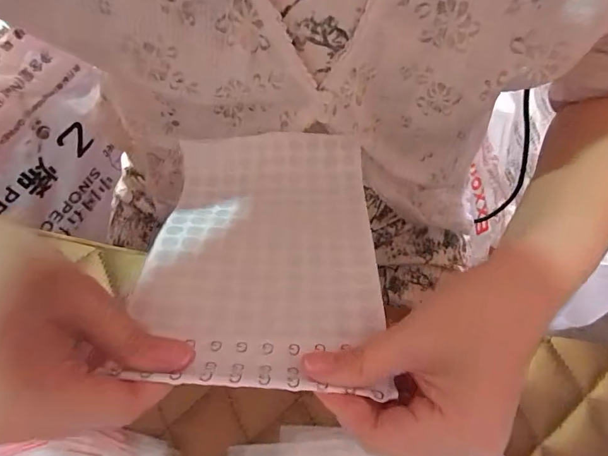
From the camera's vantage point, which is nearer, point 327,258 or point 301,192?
point 327,258

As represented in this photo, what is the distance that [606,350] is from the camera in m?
0.27

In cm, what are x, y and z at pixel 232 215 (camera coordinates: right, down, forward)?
(-4.6, -0.8, 26.8)

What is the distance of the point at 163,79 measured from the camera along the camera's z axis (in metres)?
0.23

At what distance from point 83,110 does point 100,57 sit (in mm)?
432

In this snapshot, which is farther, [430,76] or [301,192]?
[301,192]

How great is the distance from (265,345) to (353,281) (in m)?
0.06

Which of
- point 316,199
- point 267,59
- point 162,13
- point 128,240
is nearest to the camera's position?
point 162,13

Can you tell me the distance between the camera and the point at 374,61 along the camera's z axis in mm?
221

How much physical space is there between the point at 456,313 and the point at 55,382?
155 mm

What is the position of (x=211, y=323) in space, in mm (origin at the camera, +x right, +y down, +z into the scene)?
(-44, 46, 203)

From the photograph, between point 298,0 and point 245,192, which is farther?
point 245,192

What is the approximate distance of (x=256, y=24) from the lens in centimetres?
20.6

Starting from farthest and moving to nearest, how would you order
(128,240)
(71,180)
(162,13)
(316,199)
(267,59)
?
1. (71,180)
2. (128,240)
3. (316,199)
4. (267,59)
5. (162,13)

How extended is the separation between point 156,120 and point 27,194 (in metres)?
0.35

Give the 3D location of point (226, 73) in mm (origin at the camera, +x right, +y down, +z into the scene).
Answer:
(-42, -85, 229)

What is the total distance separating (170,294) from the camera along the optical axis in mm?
209

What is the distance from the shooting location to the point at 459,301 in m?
0.18

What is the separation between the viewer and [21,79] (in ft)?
1.63

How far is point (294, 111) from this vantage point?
27.0 cm

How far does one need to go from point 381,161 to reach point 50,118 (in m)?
0.46

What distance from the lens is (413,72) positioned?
0.755 feet

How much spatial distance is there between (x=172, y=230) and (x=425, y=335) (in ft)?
0.51
